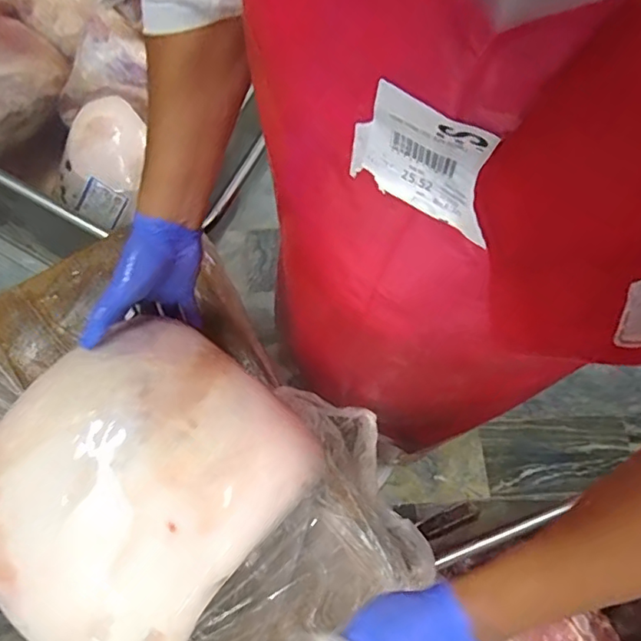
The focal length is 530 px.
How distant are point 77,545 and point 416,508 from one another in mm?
1070

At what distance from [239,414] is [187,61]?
0.302 metres

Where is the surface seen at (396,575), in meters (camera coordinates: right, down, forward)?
(0.088, 0.298, 0.601)

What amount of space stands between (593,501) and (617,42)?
330mm

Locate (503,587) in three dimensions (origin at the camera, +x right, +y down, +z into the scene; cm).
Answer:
(13.4, 19.8, 38.7)

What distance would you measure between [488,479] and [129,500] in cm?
116.3

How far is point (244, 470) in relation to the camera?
0.467m

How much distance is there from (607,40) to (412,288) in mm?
182

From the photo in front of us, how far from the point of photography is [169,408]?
0.479 metres

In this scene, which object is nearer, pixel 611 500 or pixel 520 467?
pixel 611 500

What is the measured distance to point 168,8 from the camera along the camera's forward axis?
42.6 cm

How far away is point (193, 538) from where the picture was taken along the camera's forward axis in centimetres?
43.1

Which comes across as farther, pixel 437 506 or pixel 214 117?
pixel 437 506

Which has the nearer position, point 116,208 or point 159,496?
point 159,496

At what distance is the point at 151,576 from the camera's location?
0.419 meters

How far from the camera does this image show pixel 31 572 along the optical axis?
1.362 feet

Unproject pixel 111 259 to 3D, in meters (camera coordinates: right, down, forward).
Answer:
(-0.279, -0.080, 0.697)

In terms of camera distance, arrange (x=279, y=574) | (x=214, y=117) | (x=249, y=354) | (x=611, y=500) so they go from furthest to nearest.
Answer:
(x=249, y=354)
(x=279, y=574)
(x=214, y=117)
(x=611, y=500)

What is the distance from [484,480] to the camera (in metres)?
1.389

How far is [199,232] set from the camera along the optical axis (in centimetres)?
53.4

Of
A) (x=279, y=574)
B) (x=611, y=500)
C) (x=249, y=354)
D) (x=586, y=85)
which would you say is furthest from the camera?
(x=249, y=354)

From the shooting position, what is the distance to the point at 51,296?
67.4 centimetres

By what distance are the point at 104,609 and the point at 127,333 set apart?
25.9 cm
